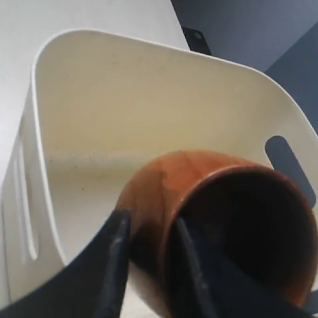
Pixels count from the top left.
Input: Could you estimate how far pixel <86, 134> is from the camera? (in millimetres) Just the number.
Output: 301
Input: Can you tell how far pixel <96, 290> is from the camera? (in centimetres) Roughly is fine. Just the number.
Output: 7
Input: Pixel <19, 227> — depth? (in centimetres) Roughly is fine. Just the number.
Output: 20
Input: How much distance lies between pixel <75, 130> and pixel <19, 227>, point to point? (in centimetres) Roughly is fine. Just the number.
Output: 11
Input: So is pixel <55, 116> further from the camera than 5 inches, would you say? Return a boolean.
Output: True
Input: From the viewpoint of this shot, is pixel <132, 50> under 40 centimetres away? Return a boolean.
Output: True
